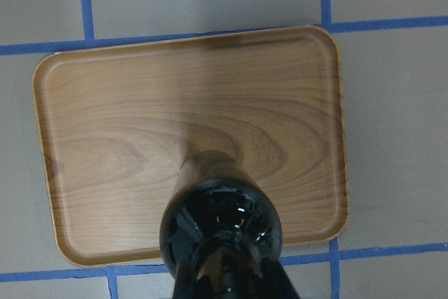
Relative to the camera, the tray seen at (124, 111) sits at a depth of 37.4 cm.
Centering the tool tip on the tray calls for a sideways translation of 9.3 cm to the left.
According to the wrist camera, the tray sits relative to the claw's center line at 7.8 cm up.
